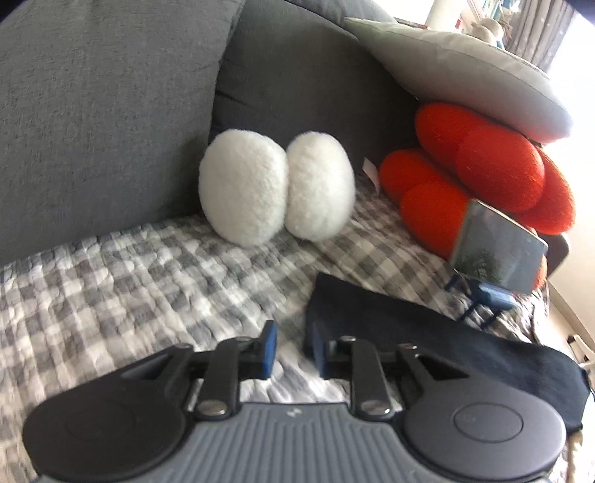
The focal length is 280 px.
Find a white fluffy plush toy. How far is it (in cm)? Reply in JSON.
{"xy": [255, 188], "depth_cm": 22.9}
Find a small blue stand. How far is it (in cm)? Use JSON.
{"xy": [490, 295], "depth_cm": 24.3}
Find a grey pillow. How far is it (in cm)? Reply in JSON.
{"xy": [108, 86], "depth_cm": 15.5}
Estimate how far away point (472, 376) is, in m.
0.068
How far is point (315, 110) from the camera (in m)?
0.357
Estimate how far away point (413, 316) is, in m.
0.254
